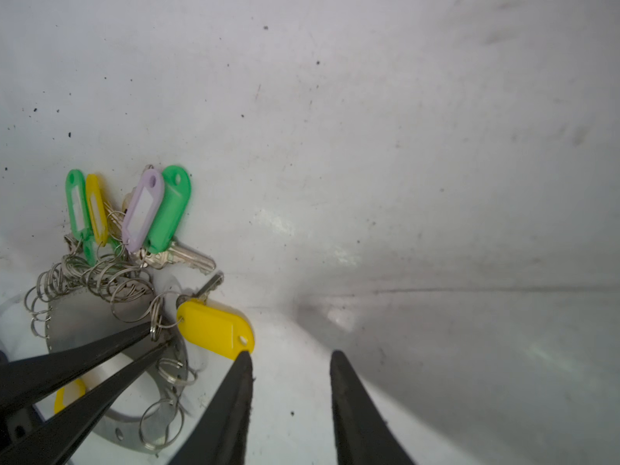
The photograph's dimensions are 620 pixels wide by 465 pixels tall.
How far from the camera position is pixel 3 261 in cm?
25.2

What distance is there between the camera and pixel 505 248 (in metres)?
0.082

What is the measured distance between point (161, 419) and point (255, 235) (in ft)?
0.466

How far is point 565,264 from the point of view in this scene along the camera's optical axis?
0.077 m

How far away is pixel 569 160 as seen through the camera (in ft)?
0.240

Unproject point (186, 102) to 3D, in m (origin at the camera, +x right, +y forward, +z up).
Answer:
(-0.061, 0.121, 0.060)

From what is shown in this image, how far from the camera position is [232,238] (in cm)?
12.2

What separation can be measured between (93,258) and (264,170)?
5.82 inches

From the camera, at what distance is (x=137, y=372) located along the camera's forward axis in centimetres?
12.9

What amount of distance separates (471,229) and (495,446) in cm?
6.6

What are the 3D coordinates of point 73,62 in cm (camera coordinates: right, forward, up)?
(-15.8, 15.6, 10.7)

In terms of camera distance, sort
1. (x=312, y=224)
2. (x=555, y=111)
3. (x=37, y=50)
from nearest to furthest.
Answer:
(x=555, y=111) → (x=312, y=224) → (x=37, y=50)

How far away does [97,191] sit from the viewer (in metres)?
0.155

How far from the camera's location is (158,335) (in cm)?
14.9

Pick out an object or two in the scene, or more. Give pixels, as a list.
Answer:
- grey metal keyring (88, 317)

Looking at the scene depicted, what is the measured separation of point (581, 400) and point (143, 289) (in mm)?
192

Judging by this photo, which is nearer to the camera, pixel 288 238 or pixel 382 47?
pixel 382 47

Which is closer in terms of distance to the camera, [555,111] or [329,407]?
[555,111]
